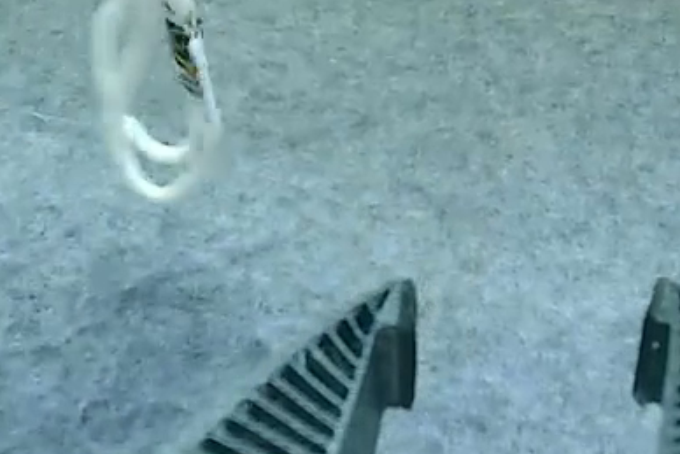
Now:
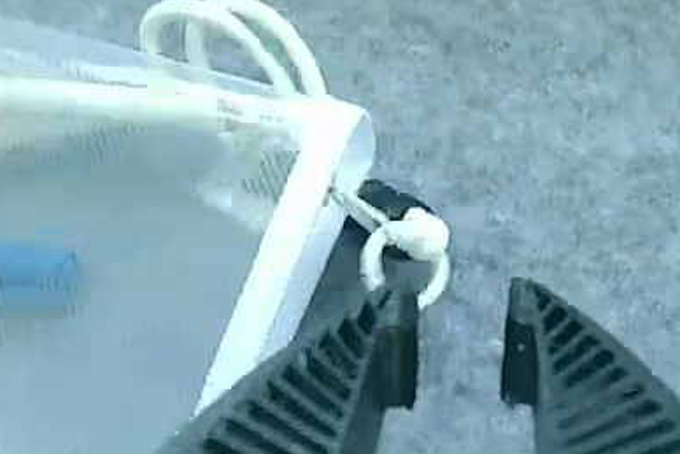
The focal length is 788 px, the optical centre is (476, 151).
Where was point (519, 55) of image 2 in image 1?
[508, 221]
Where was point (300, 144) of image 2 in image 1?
moved
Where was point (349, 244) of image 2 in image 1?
hidden
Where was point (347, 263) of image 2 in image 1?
hidden
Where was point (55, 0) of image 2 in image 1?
[78, 166]
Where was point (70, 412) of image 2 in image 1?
out of view
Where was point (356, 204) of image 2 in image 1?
hidden
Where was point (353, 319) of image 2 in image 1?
on the gripper
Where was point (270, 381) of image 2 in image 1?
on the gripper
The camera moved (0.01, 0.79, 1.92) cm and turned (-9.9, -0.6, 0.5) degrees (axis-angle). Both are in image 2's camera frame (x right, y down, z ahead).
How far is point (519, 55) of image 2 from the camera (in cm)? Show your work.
Same point in image 1: (508, 221)
Lens distortion: small
Without the rotation = (508, 221) rotated by (9.9, 0.6, -0.5) degrees = (516, 84)
Shift in y = 84 - 55 = 29 px
Pixels from centre = 84 - 151 = -67 px
Depth = (focal length * move down - pixels from centre * move ahead) / shift = (788 * 0.79 - (-67) * 1.92) / 29 = (622.52 - (-128.64)) / 29 = 751.16 / 29 = 25.9 cm
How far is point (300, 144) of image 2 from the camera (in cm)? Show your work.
Same point in image 1: it moved, so can't triangulate
Depth ≈ 20.6 cm
